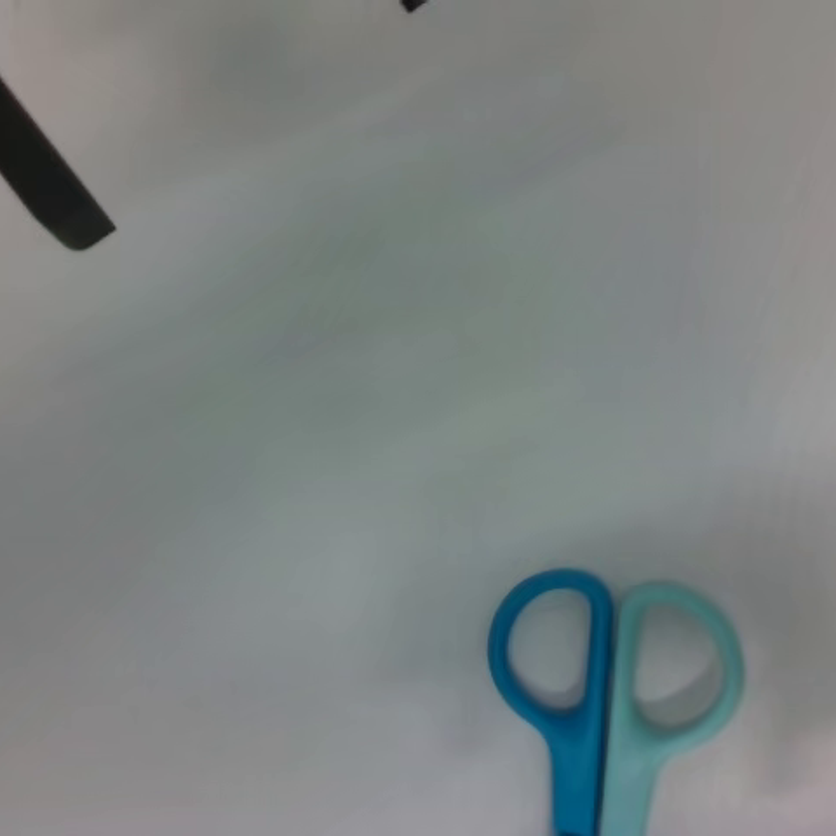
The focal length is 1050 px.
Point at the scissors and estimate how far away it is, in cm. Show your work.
Location: (610, 753)
Endpoints: (507, 702), (737, 702)
Size in the image = 737 - 507 = 230 px
Actual size: about 4.7 cm
Depth = focal length * actual size / size in the image = 1050 * 4.7 / 230 = 21.5 cm
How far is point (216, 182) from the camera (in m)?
0.262
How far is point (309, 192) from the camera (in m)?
0.257
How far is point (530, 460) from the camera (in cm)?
23.7
